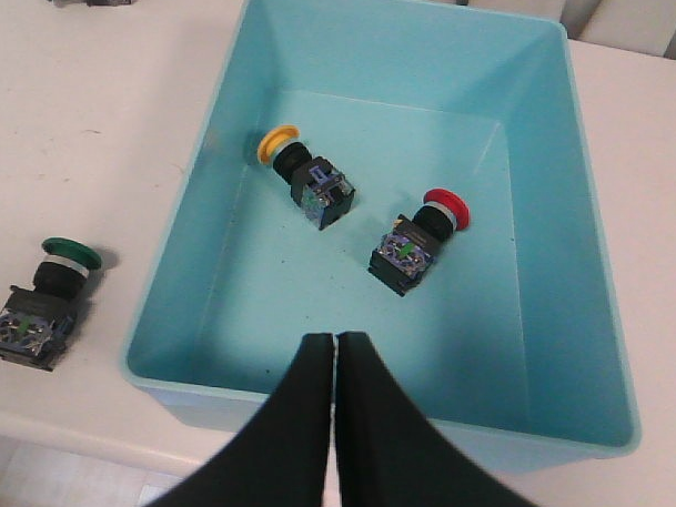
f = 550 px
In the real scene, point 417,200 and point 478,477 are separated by 0.378 meters, point to point.
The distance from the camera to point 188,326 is 0.334 meters.
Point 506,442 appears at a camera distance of 0.255 meters.
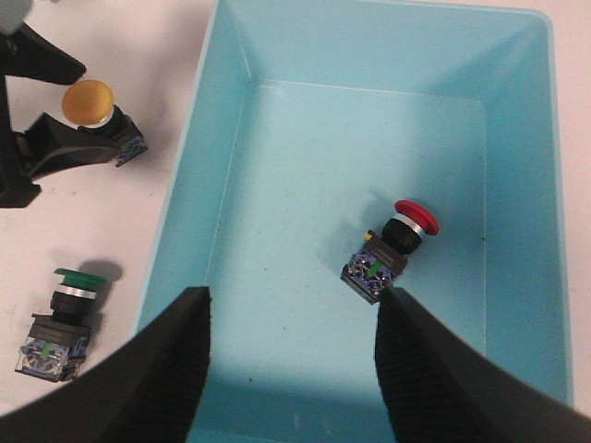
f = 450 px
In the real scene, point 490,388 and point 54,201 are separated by 0.401 meters, point to point.
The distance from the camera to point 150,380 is 0.073 meters.
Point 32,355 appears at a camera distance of 0.325 meters.
